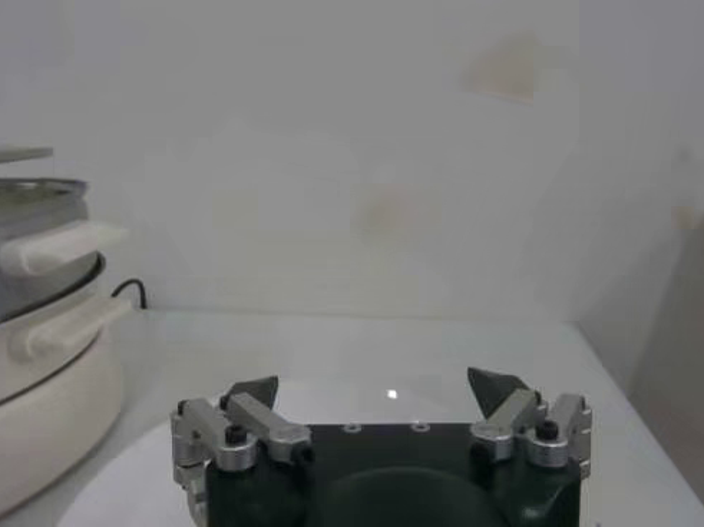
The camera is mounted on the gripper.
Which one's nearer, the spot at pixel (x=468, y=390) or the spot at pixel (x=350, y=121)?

the spot at pixel (x=468, y=390)

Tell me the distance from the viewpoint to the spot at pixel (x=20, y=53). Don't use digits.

sixty centimetres

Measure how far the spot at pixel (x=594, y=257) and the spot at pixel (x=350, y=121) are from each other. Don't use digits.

thirty-five centimetres

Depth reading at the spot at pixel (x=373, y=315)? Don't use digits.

sixty-six centimetres

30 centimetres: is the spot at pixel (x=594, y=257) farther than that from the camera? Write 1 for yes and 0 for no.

1

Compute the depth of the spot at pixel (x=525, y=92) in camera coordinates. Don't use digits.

fifty-five centimetres

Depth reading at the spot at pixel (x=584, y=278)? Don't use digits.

sixty-one centimetres

